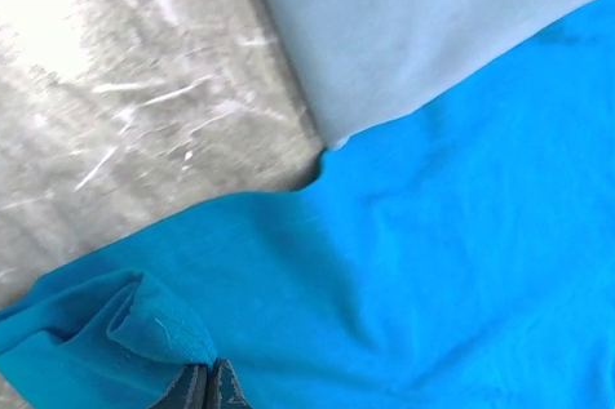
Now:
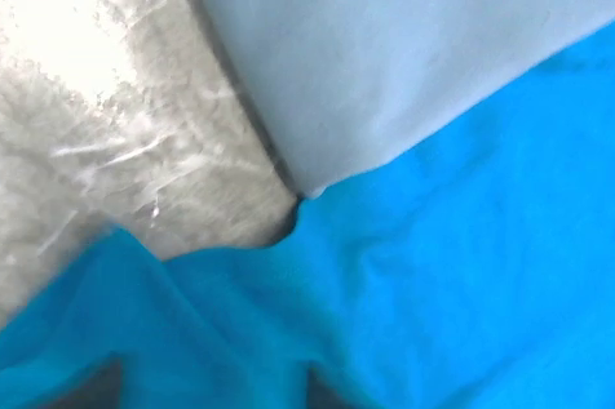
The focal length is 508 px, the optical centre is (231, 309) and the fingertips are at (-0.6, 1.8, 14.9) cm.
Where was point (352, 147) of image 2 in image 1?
[378, 97]
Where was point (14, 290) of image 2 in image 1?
[50, 225]
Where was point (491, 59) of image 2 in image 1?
[509, 18]
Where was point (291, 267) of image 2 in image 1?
[313, 214]
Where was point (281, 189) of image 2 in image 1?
[304, 139]
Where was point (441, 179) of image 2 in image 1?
[450, 137]
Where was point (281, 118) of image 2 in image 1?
[313, 65]
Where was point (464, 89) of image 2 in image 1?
[482, 46]
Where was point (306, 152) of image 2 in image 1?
[335, 100]
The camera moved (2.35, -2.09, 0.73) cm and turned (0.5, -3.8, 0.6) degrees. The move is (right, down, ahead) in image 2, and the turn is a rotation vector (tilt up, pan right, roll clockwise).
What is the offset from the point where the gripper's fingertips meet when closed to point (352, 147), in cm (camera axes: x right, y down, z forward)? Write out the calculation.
Same point in image 1: (378, 97)
Lens distortion: small
With the camera's turn undone = (378, 97) rotated by (-0.5, 3.8, -0.6) degrees = (412, 96)
Shift in x = 412 − 352 = 60 px
Pixels from centre = 412 − 231 = 181 px
Depth = (focal length × move right − pixels from centre × move ahead) ÷ shift = (508 × 2.35 − 181 × 0.73) ÷ 60 = (1193.8 − 132.13) ÷ 60 = 1061.67 ÷ 60 = 17.7 cm
Right of the camera = (x − centre x) × depth ÷ focal length = (352 − 231) × 17.7 ÷ 508 = 4.2 cm
Down from the camera = (y − centre y) × depth ÷ focal length = (147 − 309) × 17.7 ÷ 508 = -5.6 cm
Offset = (right, down, depth) − fingertips = (4.2, -5.6, 17.7) − (-0.6, 1.8, 14.9) = (4.8, -7.4, 2.8) cm
Between the fingers? no
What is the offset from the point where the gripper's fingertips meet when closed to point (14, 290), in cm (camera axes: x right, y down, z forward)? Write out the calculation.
Same point in image 1: (50, 225)
Lens distortion: small
With the camera's turn undone = (50, 225) rotated by (-0.5, 3.8, -0.6) degrees = (87, 233)
Shift in x = 87 − 14 = 73 px
Pixels from centre = 87 − 231 = -144 px
Depth = (focal length × move right − pixels from centre × move ahead) ÷ shift = (508 × 2.35 − (-144) × 0.73) ÷ 73 = (1193.8 − (-105.12)) ÷ 73 = 1298.92 ÷ 73 = 17.8 cm
Right of the camera = (x − centre x) × depth ÷ focal length = (14 − 231) × 17.8 ÷ 508 = -7.6 cm
Down from the camera = (y − centre y) × depth ÷ focal length = (290 − 309) × 17.8 ÷ 508 = -0.7 cm
Offset = (right, down, depth) − fingertips = (-7.6, -0.7, 17.8) − (-0.6, 1.8, 14.9) = (-7.0, -2.5, 2.9) cm
Between the fingers? no
